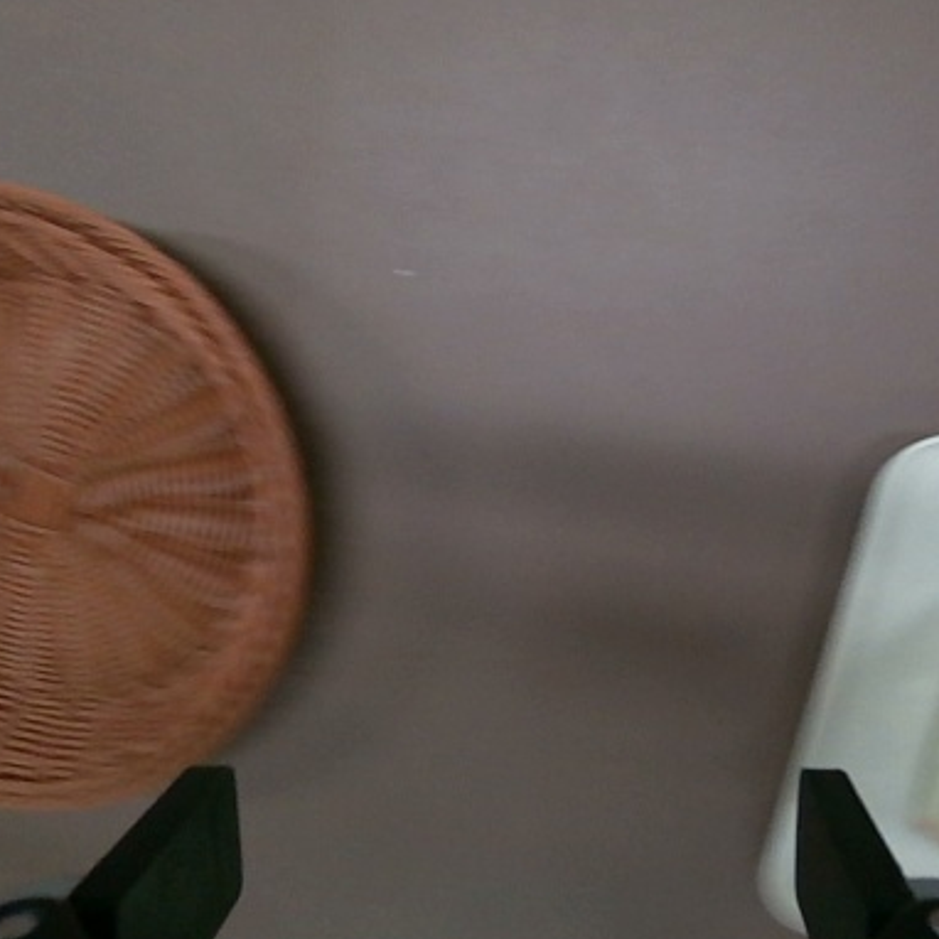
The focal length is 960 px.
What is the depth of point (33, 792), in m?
0.464
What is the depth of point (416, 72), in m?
0.434
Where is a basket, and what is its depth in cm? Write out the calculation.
Pixel: (23, 487)
Edge pixels: (57, 200), (57, 805)
Apparent size = 805 - 200 = 605 px
Real size ≈ 28.6 cm
Distance = focal length · real size / apparent size = 960 · 28.6 / 605 = 45.4 cm
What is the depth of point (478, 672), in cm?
48.2
